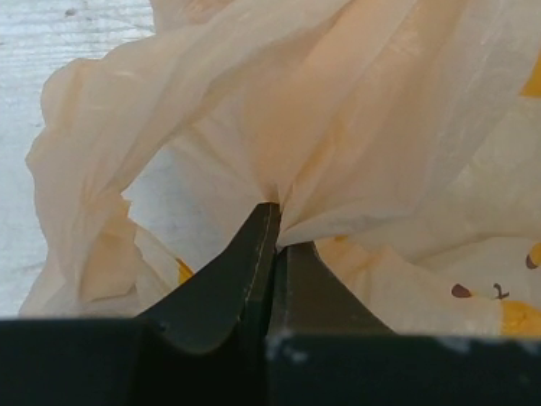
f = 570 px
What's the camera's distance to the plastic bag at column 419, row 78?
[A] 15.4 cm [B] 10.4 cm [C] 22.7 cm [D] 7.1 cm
[A] 15.4 cm
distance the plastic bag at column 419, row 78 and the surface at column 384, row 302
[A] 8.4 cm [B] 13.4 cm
[A] 8.4 cm
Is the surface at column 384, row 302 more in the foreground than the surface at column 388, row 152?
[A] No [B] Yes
[A] No
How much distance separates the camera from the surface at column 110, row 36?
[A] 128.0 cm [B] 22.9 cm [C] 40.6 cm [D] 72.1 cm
[B] 22.9 cm
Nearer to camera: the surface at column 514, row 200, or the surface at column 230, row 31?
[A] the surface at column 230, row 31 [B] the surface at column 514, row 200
[A] the surface at column 230, row 31
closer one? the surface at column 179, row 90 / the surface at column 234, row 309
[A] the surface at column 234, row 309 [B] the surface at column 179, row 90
[A] the surface at column 234, row 309
